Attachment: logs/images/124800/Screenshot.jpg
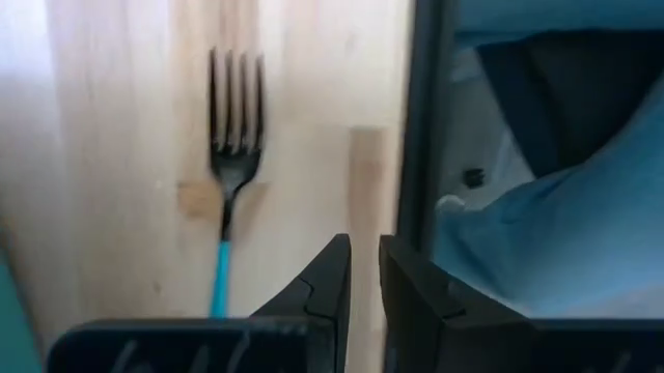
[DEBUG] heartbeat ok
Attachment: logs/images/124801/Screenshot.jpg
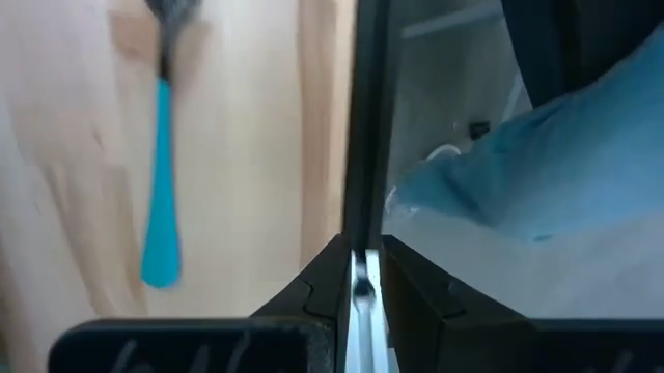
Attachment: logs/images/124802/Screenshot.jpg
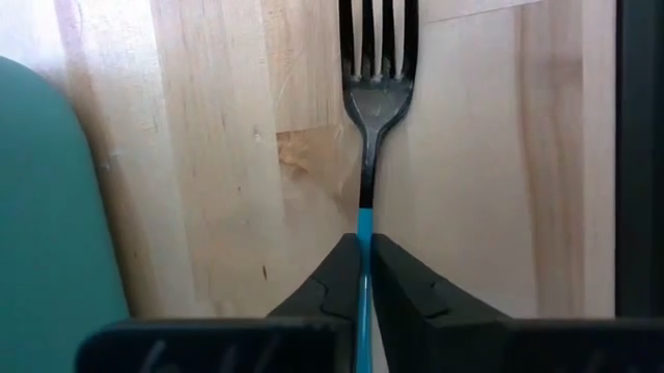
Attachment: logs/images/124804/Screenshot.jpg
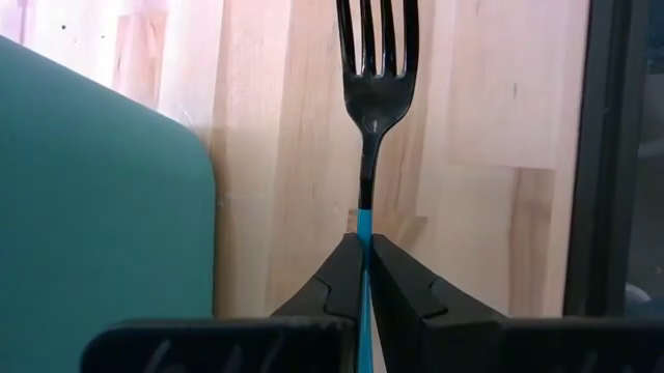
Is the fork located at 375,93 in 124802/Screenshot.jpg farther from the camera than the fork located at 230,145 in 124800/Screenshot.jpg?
no

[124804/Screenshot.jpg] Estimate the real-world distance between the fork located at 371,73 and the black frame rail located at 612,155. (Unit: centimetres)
11.4 cm

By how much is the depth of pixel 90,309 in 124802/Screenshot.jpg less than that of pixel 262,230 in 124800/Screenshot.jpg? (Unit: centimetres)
3.2 cm

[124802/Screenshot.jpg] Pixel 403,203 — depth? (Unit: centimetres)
10.6 cm

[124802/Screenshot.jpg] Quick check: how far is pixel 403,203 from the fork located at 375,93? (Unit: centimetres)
3.5 cm

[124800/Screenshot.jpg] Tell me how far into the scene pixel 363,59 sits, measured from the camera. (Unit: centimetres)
14.5 cm

